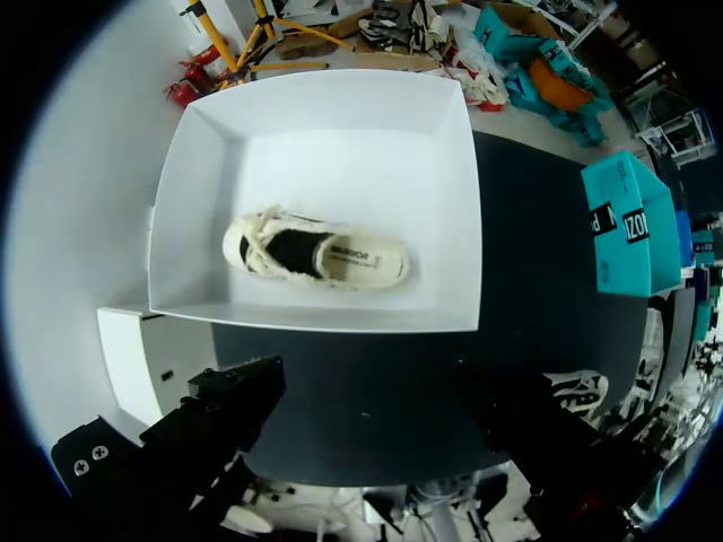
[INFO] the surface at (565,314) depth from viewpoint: 13.8 inches
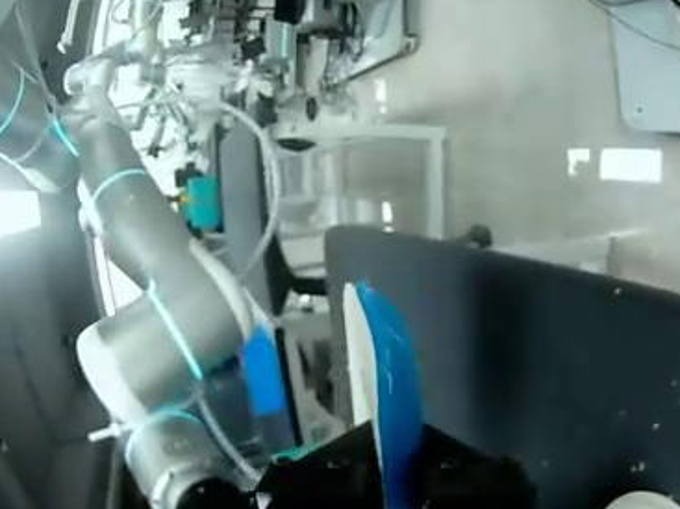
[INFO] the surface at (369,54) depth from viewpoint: 69.2 inches
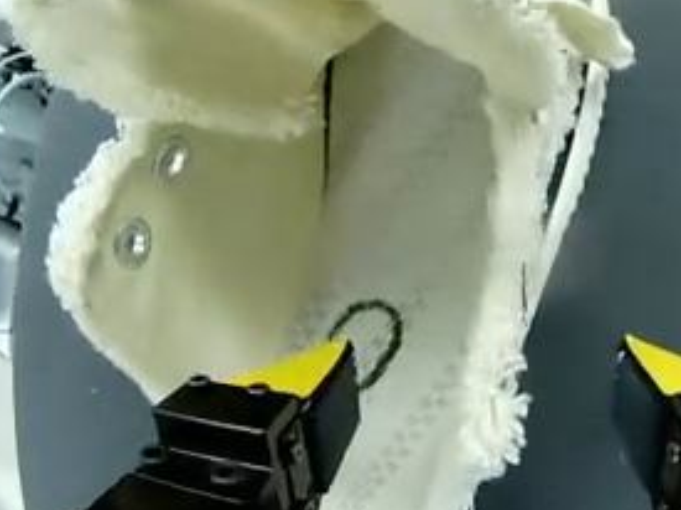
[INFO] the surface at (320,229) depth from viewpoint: 7.0 inches
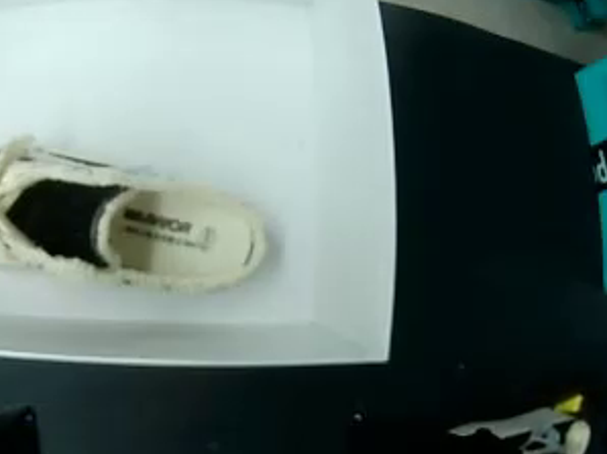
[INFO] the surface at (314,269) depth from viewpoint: 14.1 inches
